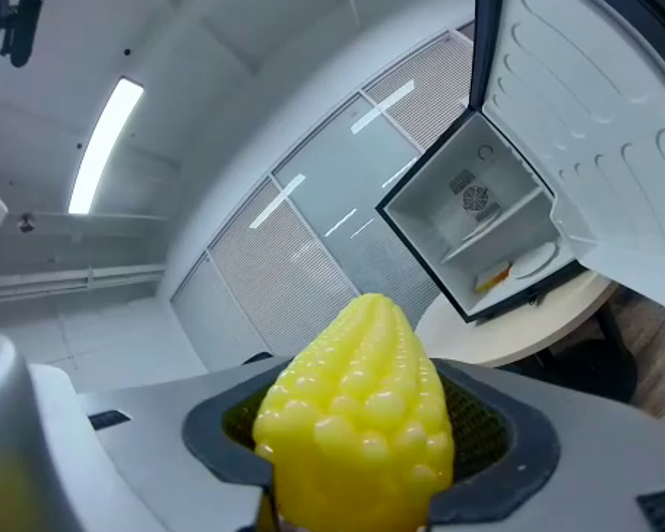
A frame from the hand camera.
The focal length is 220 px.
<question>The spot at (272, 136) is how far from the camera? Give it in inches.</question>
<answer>73.8 inches</answer>
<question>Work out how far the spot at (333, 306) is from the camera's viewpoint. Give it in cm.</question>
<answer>181.0 centimetres</answer>
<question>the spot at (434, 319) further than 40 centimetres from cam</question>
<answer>yes</answer>
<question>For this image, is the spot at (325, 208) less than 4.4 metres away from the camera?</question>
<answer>yes</answer>
